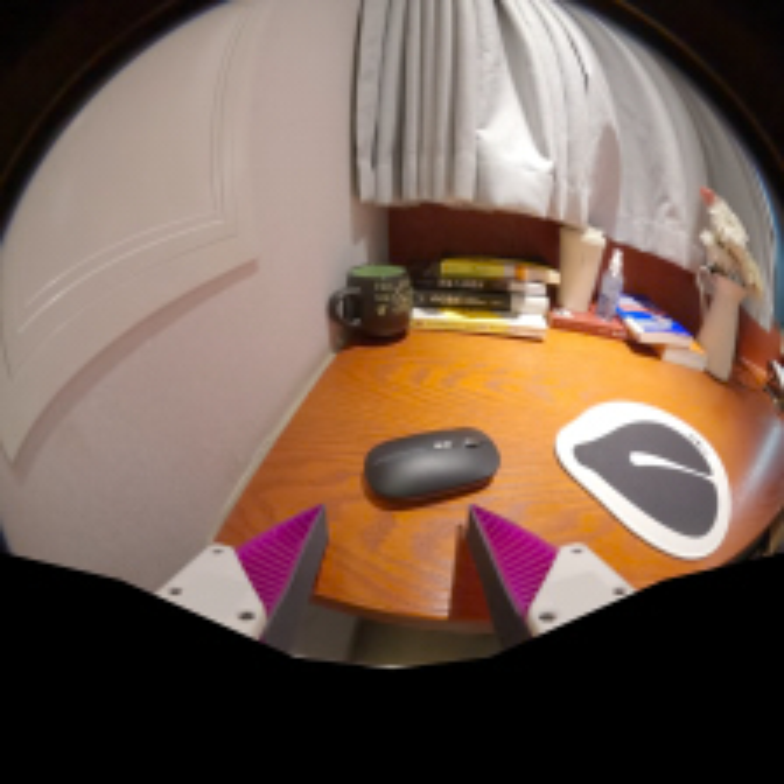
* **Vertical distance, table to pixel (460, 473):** 2 centimeters.
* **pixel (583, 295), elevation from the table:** 6 centimeters.
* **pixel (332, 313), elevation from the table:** 6 centimeters.
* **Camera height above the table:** 20 centimeters.
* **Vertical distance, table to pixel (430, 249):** 9 centimeters.
